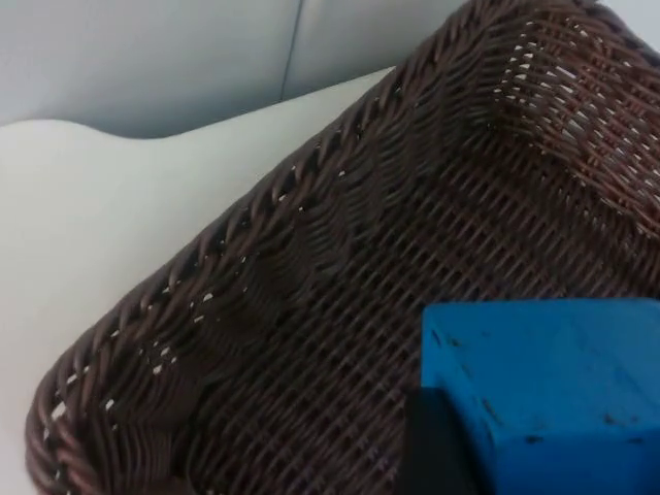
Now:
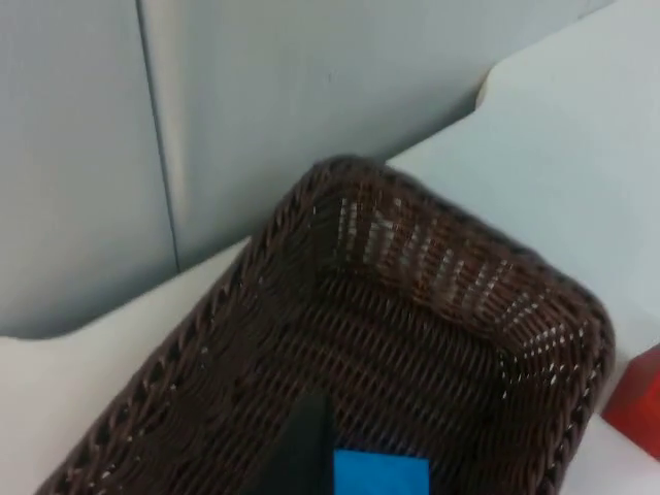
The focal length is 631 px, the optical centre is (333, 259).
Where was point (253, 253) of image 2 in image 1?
[418, 65]
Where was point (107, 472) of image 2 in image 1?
[210, 295]
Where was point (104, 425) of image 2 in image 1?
[221, 230]
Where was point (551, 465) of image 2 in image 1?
out of view
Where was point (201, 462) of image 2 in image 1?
[306, 314]
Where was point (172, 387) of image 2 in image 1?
[300, 208]
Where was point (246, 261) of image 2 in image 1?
[409, 74]
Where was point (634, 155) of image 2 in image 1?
out of view
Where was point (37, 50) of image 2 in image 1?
out of view
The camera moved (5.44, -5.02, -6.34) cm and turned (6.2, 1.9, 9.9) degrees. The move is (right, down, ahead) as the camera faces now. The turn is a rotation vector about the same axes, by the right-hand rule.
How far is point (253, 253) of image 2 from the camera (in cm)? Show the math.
Match in image 1: (418, 65)
Lens distortion: small
Corrected for the turn = (418, 65) rotated by (-6.2, -1.9, -9.9) degrees = (367, 128)
Disparity in y = 128 − 253 = -125 px
Pixels from centre = 128 − 259 = -131 px
Depth = (focal length × move down − pixels from centre × move ahead) ÷ disparity = (631 × (-5.02) − (-131) × (-6.34)) ÷ (-125) = (-3167.62 − 830.54) ÷ (-125) = -3998.16 ÷ (-125) = 32.0 cm
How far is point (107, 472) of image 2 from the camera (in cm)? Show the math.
Match in image 1: (210, 295)
Lens distortion: small
Corrected for the turn = (210, 295) rotated by (-6.2, -1.9, -9.9) degrees = (201, 387)
Disparity in x = 201 − 107 = 94 px
Pixels from centre = 201 − 333 = -132 px
Depth = (focal length × move right − pixels from centre × move ahead) ÷ disparity = (631 × 5.44 − (-132) × (-6.34)) ÷ 94 = (3432.64 − 836.88) ÷ 94 = 2595.76 ÷ 94 = 27.6 cm
